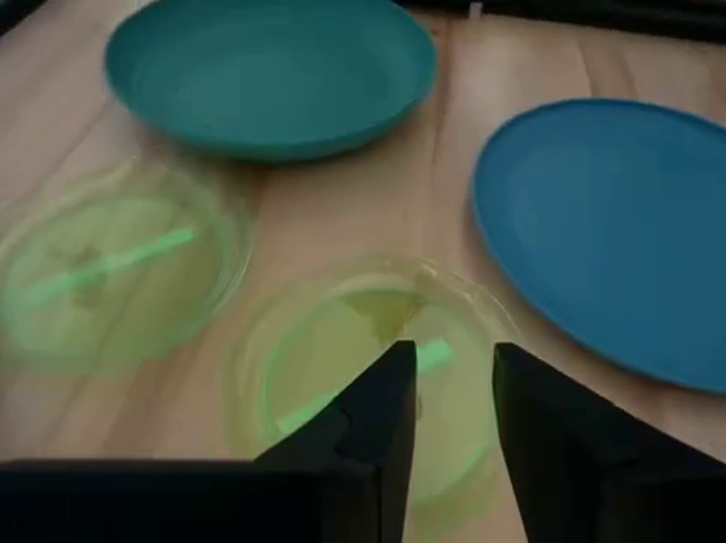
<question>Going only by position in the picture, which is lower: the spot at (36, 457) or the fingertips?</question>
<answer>the spot at (36, 457)</answer>
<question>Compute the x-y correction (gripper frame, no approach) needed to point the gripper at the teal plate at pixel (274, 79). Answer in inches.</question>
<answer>left 5.4 in / up 2.9 in</answer>
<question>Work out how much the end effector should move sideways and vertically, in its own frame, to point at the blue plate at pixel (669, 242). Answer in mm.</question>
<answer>right 163 mm / down 36 mm</answer>
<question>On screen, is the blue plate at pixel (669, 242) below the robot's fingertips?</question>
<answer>no</answer>
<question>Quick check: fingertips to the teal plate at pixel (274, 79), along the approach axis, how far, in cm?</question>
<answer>approximately 37.4 cm</answer>
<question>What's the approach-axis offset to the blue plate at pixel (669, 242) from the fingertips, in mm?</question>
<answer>approximately 237 mm</answer>
